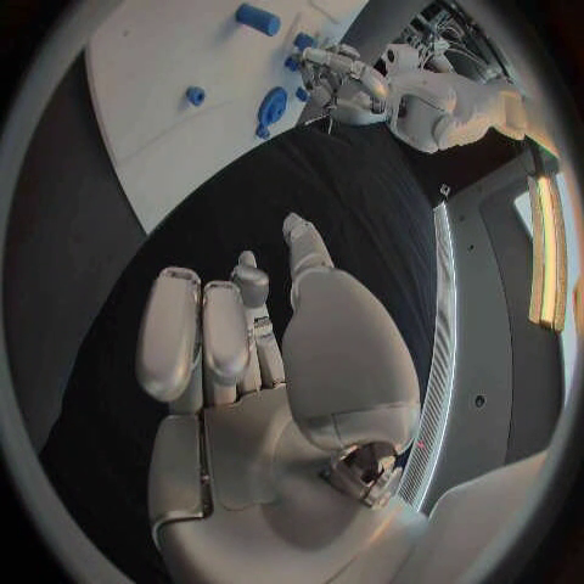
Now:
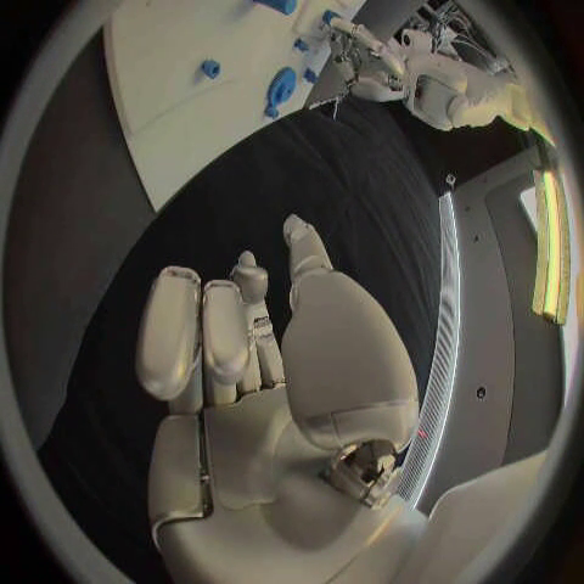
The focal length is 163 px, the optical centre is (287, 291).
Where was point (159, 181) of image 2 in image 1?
[149, 207]
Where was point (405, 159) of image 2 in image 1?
[399, 171]
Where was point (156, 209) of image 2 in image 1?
[147, 232]
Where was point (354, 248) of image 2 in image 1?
[348, 263]
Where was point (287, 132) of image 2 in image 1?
[282, 148]
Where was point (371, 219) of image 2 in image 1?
[365, 233]
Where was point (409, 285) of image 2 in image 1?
[404, 297]
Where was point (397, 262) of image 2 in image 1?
[392, 274]
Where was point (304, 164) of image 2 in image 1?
[298, 180]
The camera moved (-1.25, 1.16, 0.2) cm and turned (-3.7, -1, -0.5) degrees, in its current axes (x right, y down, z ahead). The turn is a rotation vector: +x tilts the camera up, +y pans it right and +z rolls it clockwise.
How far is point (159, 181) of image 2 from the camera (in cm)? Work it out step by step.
In image 1: (149, 207)
Lens distortion: too large to triangulate
Depth by eye: about 14.5 cm
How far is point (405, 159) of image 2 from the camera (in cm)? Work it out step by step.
In image 1: (399, 171)
Lens distortion: too large to triangulate
Depth by eye: about 155.1 cm
